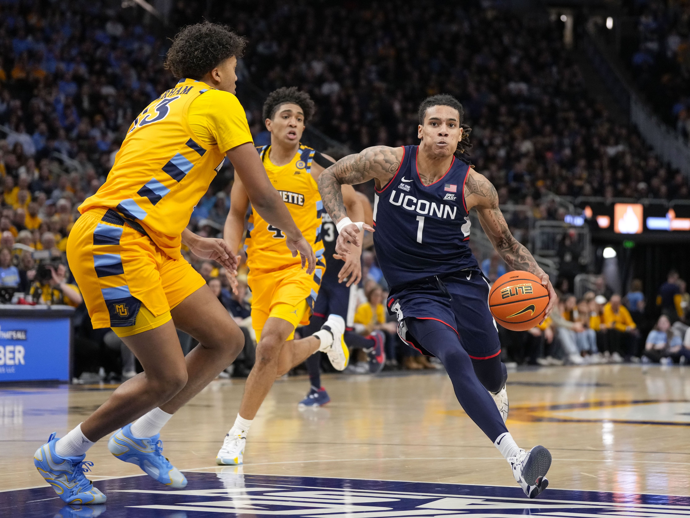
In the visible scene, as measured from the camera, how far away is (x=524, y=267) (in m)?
5.36

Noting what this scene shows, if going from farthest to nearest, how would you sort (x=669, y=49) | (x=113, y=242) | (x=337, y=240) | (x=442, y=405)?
(x=669, y=49) → (x=442, y=405) → (x=337, y=240) → (x=113, y=242)

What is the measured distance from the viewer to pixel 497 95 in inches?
1064

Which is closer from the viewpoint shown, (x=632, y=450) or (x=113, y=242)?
(x=113, y=242)

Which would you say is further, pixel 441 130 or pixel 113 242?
pixel 441 130

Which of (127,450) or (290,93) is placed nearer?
(127,450)

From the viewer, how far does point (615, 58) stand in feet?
101

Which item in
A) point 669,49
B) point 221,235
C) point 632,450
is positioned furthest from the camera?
point 669,49

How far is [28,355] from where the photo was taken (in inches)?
437

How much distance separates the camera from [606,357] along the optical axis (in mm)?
19685

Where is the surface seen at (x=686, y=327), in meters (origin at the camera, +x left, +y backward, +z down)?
(-7.03, -19.70, 1.40)

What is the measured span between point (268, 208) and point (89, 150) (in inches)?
537

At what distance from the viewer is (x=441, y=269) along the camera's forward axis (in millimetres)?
5178

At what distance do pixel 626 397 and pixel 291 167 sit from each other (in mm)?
5397

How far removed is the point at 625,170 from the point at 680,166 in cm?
167

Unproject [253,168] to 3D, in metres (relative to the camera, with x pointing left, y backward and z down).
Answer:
(0.40, -4.14, -0.39)

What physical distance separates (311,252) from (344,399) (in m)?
5.72

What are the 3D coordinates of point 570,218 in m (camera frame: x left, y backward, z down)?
(-5.21, -22.09, -0.93)

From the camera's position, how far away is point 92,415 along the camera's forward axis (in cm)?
425

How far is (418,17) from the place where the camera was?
2859 centimetres

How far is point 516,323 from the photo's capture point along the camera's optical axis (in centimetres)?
534

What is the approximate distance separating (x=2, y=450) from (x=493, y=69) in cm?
2374

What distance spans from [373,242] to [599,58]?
26315 millimetres
